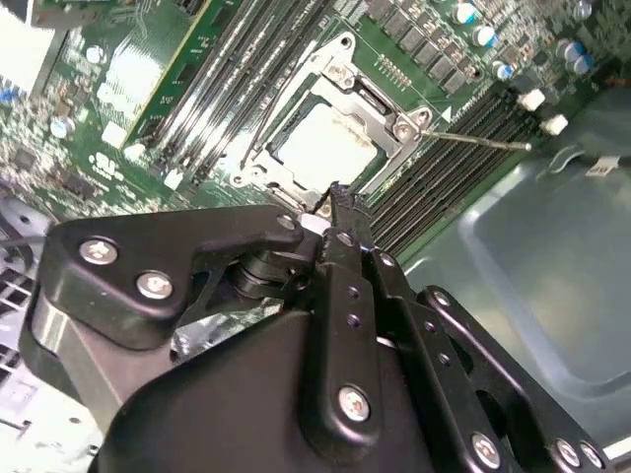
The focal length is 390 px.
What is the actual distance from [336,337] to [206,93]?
0.544 feet

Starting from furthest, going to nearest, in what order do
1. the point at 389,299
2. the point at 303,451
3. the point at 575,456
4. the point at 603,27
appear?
the point at 603,27
the point at 389,299
the point at 575,456
the point at 303,451

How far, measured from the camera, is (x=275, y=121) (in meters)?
0.21

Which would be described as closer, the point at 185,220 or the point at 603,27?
the point at 185,220

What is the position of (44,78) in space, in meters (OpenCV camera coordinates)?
(-0.136, -0.079, 0.196)

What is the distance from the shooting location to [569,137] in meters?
0.21

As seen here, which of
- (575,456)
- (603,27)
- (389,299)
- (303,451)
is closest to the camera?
(303,451)

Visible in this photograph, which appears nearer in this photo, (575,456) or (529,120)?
(575,456)

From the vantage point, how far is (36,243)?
23.6cm

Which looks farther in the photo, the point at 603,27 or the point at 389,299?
the point at 603,27

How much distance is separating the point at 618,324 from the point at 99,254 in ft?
0.54

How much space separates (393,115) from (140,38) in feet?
0.43

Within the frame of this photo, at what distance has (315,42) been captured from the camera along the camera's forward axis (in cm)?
19.0

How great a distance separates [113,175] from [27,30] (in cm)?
7.9

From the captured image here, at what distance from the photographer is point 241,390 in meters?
0.06

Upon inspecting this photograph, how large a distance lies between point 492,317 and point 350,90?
131mm

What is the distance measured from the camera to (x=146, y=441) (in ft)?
0.16

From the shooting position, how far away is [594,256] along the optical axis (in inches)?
6.35

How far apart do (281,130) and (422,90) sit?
0.08 meters

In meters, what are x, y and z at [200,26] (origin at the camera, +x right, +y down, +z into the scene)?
(-0.047, -0.086, 0.161)

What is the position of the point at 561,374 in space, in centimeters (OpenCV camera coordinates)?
(9.2, 5.2, 14.4)

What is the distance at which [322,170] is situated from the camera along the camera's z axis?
0.714 ft

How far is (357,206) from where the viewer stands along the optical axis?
155 millimetres
